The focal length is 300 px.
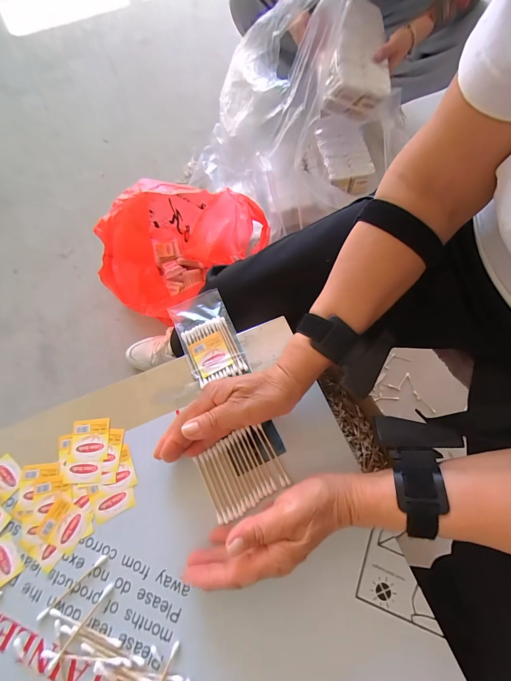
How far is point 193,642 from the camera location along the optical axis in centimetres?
27.3

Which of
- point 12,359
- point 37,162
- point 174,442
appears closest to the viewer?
point 174,442

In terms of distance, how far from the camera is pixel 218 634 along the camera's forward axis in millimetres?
276

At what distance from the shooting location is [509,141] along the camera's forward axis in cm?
18.7

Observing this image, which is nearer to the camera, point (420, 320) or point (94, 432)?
point (94, 432)

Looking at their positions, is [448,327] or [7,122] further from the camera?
[7,122]

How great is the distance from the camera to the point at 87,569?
0.292m

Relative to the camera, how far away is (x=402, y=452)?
0.871ft

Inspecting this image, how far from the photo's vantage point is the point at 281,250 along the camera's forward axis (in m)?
0.374

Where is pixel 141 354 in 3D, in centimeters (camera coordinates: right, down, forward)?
(-29.5, 3.6, 78.1)

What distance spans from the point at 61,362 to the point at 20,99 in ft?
3.635

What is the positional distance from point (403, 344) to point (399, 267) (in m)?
0.164

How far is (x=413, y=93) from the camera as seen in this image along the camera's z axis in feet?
2.643

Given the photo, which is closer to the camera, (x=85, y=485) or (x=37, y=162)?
(x=85, y=485)

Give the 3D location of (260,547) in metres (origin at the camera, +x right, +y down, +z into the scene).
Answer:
(0.004, 0.163, 0.237)

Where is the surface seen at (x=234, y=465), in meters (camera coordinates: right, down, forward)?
(-0.022, 0.133, 0.320)

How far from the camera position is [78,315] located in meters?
0.890

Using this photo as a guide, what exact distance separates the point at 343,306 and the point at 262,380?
0.325 ft

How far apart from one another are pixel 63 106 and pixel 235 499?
1.610m

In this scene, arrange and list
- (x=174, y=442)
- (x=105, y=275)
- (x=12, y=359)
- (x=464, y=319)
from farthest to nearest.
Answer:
(x=12, y=359), (x=105, y=275), (x=464, y=319), (x=174, y=442)

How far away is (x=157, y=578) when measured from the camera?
0.953 ft

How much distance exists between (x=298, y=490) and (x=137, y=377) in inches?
8.50

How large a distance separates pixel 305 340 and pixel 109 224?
1.893ft
